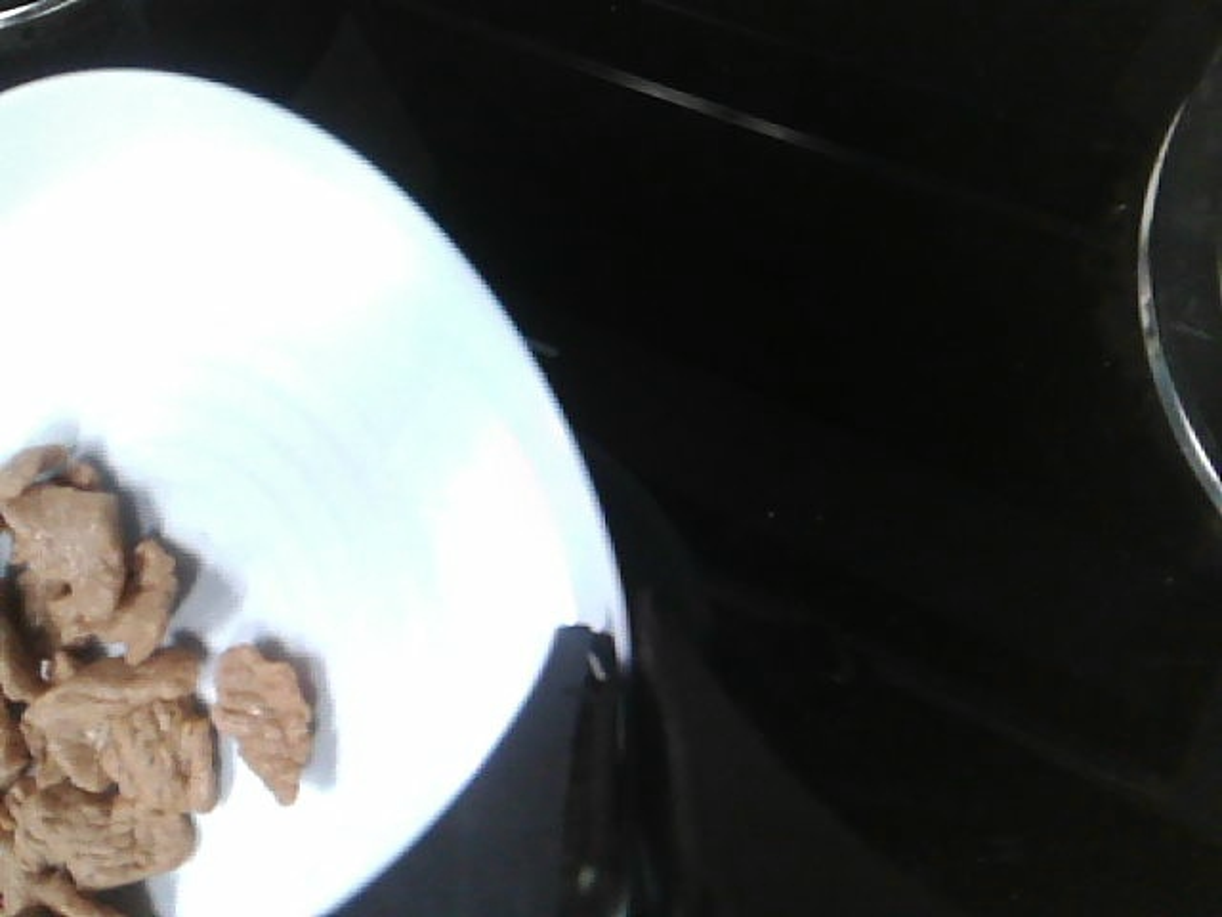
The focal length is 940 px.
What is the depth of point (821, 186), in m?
0.218
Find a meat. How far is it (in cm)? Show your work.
Pixel: (260, 707)
Edges: (220, 658), (307, 760)
Size in the image = sqrt((307 - 220)^2 + (760 - 658)^2) = 134 px
Actual size: about 2.3 cm
Depth = focal length * actual size / size in the image = 940 * 2.3 / 134 = 16.1 cm
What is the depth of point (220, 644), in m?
0.157
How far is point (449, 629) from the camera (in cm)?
14.0
